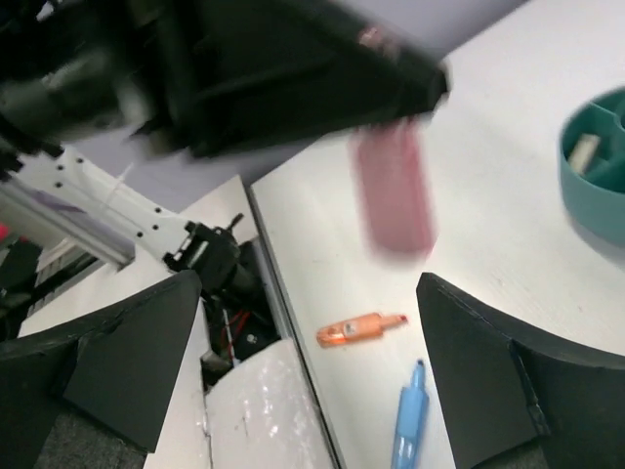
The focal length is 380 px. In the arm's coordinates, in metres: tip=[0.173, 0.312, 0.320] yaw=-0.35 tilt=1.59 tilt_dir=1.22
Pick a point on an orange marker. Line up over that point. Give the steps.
Orange marker: at (369, 326)
Spot straight below the gripper: (459, 445)
Offset right in the picture ≈ -0.074 m
Offset up in the picture ≈ 0.130 m
Picture right, in the arm's axes = (cos(yaw), sin(yaw)) = (cos(-0.35), sin(-0.35)) = (0.939, -0.343)
Picture up, in the arm's axes = (-sin(yaw), cos(yaw)) = (0.343, 0.939)
Move = offset right · picture right + offset up · picture up = -0.074 · (0.939, -0.343) + 0.130 · (0.343, 0.939) = (-0.025, 0.147) m
New position = tip + move = (0.173, 0.312) + (-0.025, 0.147) = (0.148, 0.459) m
Distance to move = √((-0.025)² + 0.147²) = 0.149 m
Lined up before moving (within 0.02 m)? 0.149 ≥ 0.02, so no
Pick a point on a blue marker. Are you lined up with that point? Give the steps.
Blue marker: at (413, 401)
Spot straight below the gripper: (459, 445)
Offset right in the picture ≈ -0.034 m
Offset up in the picture ≈ 0.040 m
Picture right, in the arm's axes = (cos(yaw), sin(yaw)) = (cos(-0.35), sin(-0.35)) = (0.939, -0.343)
Picture up, in the arm's axes = (-sin(yaw), cos(yaw)) = (0.343, 0.939)
Move = offset right · picture right + offset up · picture up = -0.034 · (0.939, -0.343) + 0.040 · (0.343, 0.939) = (-0.018, 0.049) m
New position = tip + move = (0.173, 0.312) + (-0.018, 0.049) = (0.155, 0.361) m
Distance to move = √((-0.018)² + 0.049²) = 0.052 m
Lined up (within 0.02 m)? 0.052 ≥ 0.02, so no
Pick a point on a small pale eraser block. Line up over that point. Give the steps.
Small pale eraser block: at (582, 153)
Spot straight below the gripper: (459, 445)
Offset right in the picture ≈ 0.195 m
Offset up in the picture ≈ 0.244 m
Picture right, in the arm's axes = (cos(yaw), sin(yaw)) = (cos(-0.35), sin(-0.35)) = (0.939, -0.343)
Picture up, in the arm's axes = (-sin(yaw), cos(yaw)) = (0.343, 0.939)
Move = offset right · picture right + offset up · picture up = 0.195 · (0.939, -0.343) + 0.244 · (0.343, 0.939) = (0.267, 0.162) m
New position = tip + move = (0.173, 0.312) + (0.267, 0.162) = (0.440, 0.474) m
Distance to move = √(0.267² + 0.162²) = 0.312 m
Lined up before moving (within 0.02 m)? 0.312 ≥ 0.02, so no
